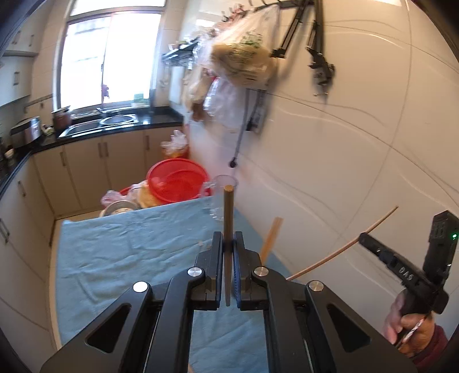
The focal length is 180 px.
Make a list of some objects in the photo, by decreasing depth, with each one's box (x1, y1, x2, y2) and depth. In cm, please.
stainless steel sink: [100, 114, 138, 126], 127.6 cm
clear plastic bag: [161, 130, 188, 158], 125.3 cm
black wall shelf: [162, 40, 198, 66], 114.2 cm
clear plastic bag: [125, 182, 143, 205], 88.2 cm
clear plastic bag: [135, 180, 162, 209], 85.7 cm
metal bowl: [100, 200, 139, 217], 85.2 cm
clear plastic bag: [182, 65, 214, 121], 84.1 cm
clear plastic bag: [101, 190, 126, 207], 83.1 cm
clear plastic bag: [204, 78, 246, 129], 68.3 cm
clear glass pitcher: [199, 175, 238, 221], 58.5 cm
clear plastic bag: [198, 5, 279, 89], 42.6 cm

